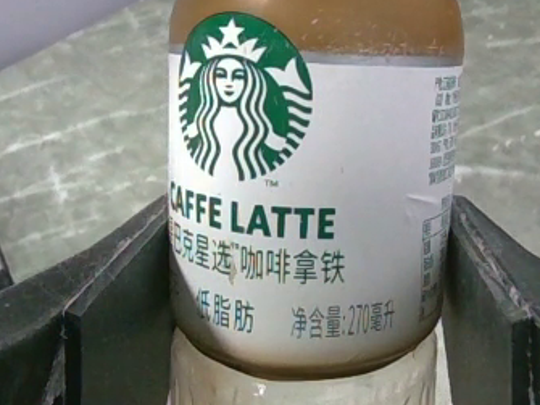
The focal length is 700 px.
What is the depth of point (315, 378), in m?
0.109
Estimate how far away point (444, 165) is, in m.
0.116
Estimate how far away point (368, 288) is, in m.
0.108
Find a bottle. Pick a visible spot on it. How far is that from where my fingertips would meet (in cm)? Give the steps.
Where the fingertips would meet: pixel (317, 212), depth ≈ 14.9 cm
Bottle: pixel (315, 15), depth ≈ 10.1 cm
Forward = object depth − fingertip depth = 10.1 − 14.9 = -4.8 cm
Right of the fingertips ≈ 0.1 cm
Down from the fingertips ≈ -3.4 cm
Total distance = √(forward² + right² + down²) = √((-4.8)² + 0.1² + (-3.4)²) = 5.9 cm
